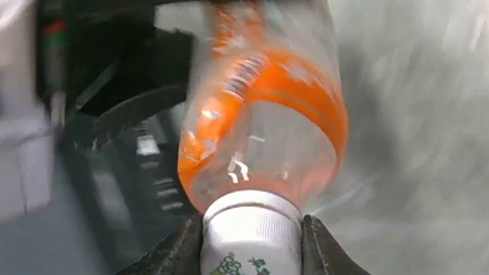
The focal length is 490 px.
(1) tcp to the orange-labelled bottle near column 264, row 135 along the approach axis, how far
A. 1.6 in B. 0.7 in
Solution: A
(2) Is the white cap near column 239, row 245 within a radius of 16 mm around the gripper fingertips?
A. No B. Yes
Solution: A
